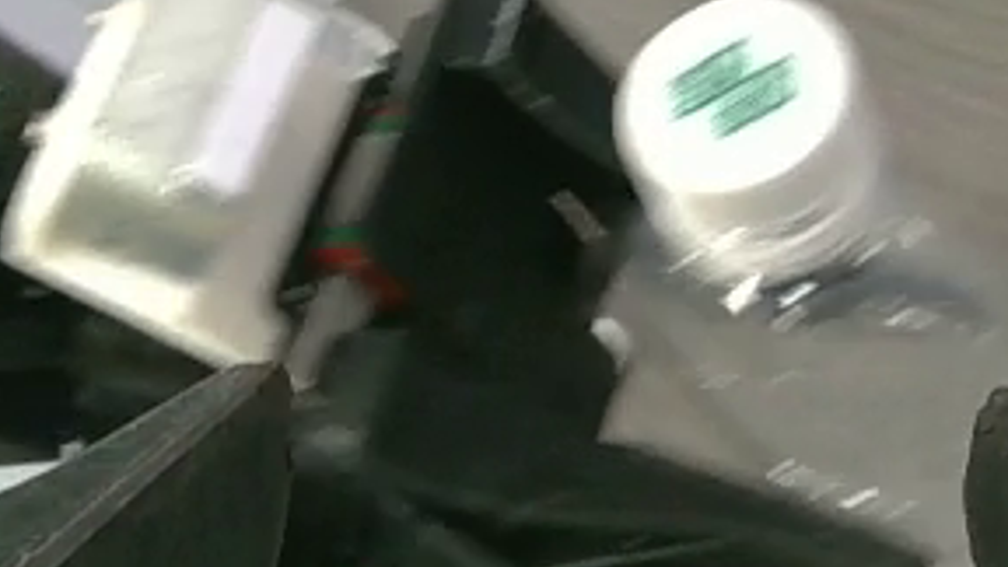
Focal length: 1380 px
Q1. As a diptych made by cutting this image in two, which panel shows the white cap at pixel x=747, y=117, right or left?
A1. Right

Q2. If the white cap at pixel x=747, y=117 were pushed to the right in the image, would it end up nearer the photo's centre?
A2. No

